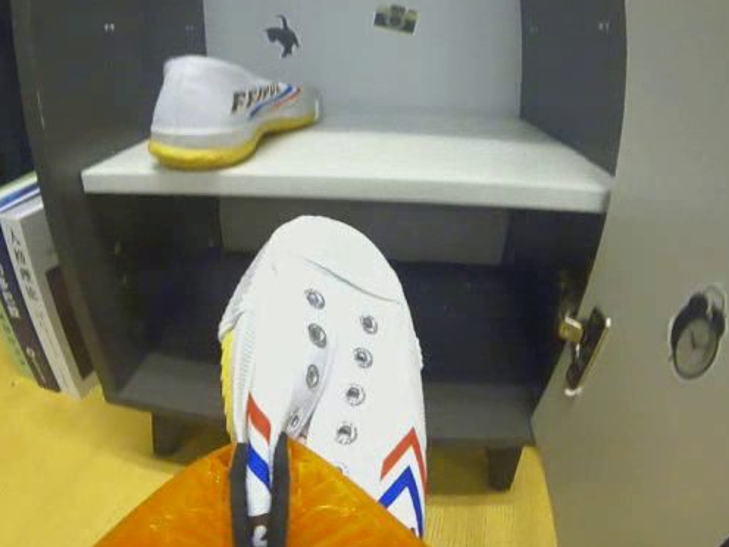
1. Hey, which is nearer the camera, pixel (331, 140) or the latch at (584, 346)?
the latch at (584, 346)
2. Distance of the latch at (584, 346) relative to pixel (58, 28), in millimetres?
386 mm
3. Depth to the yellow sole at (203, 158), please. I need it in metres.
0.252 m
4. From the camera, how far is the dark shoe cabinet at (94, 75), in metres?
0.263 m
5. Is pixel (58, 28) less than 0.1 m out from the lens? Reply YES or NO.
NO
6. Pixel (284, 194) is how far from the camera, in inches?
10.6 in
